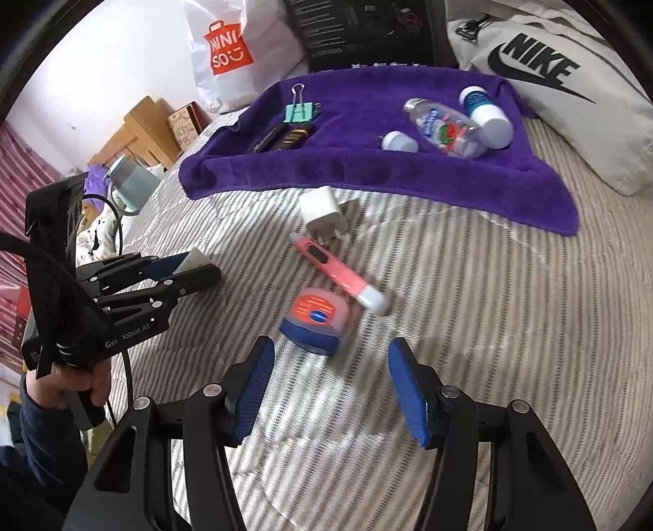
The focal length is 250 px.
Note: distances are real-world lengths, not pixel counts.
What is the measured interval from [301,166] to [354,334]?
0.139 metres

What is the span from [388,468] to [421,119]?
0.853 ft

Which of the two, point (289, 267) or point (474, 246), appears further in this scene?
point (289, 267)

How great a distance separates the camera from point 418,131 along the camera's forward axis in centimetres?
19.1

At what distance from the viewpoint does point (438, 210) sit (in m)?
0.167

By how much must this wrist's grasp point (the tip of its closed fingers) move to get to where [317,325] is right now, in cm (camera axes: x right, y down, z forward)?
(-0.9, -1.0, 0.8)

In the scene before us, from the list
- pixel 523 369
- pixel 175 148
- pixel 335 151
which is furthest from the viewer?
pixel 175 148

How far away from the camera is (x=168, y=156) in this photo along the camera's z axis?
694 millimetres

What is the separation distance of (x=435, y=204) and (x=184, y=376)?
0.239 metres

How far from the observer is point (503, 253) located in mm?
138

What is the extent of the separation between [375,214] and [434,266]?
0.059 meters

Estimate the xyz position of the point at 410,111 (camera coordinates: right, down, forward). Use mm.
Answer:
(73, -156, 190)

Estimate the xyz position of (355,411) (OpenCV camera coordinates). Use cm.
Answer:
(1.3, 7.5, 12.6)

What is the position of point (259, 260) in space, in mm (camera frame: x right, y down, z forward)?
(-59, -14, 198)

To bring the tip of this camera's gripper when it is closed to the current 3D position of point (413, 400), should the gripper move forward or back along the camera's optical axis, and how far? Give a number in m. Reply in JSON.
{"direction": "back", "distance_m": 0.057}

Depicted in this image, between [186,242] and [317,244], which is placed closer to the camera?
[317,244]

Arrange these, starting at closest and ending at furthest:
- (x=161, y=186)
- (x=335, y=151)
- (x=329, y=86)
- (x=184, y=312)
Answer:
1. (x=335, y=151)
2. (x=184, y=312)
3. (x=329, y=86)
4. (x=161, y=186)

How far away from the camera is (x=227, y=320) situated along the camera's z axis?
0.586 feet

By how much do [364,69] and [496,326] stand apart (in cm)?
33.8

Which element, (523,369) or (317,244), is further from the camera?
(317,244)

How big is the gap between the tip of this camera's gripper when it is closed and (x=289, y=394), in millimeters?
45

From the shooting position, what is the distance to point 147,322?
0.396ft

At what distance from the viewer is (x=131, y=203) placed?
0.527 m

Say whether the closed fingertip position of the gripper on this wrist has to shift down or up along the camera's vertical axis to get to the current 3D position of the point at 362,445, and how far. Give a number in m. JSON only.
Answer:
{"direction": "down", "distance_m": 0.056}

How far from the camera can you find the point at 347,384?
0.441ft

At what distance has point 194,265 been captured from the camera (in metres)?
0.186

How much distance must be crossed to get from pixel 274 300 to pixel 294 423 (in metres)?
0.085
